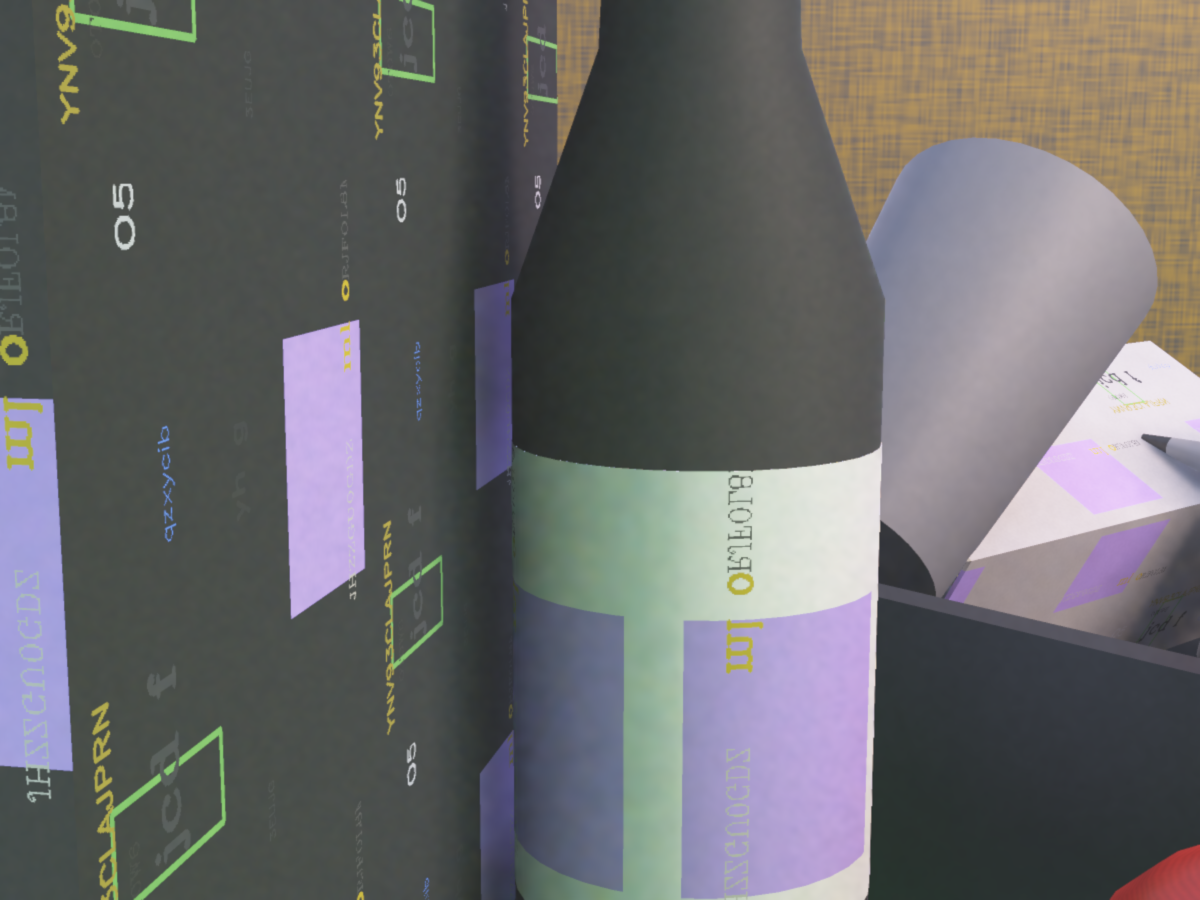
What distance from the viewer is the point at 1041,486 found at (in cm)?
45.9

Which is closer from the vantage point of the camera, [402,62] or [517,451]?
[402,62]

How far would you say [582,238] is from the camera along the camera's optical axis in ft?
0.825

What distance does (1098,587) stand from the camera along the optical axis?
0.479 m

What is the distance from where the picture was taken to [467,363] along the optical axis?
26.9 centimetres

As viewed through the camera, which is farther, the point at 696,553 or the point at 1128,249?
the point at 1128,249

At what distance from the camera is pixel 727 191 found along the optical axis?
246 mm

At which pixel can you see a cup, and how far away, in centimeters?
(990, 336), 41.0 centimeters

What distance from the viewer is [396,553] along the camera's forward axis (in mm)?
236

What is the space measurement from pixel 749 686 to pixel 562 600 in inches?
1.23

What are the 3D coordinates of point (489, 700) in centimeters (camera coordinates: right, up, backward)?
(-1.9, -4.3, -29.0)

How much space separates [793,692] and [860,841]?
34 millimetres

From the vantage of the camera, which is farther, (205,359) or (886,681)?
(886,681)

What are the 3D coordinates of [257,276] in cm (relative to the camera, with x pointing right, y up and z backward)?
(-3.8, 1.9, -18.5)

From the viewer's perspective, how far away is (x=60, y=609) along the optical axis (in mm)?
146

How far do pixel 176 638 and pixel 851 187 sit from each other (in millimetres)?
689

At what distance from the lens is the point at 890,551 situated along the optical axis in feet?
1.310

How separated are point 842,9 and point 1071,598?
0.419 meters
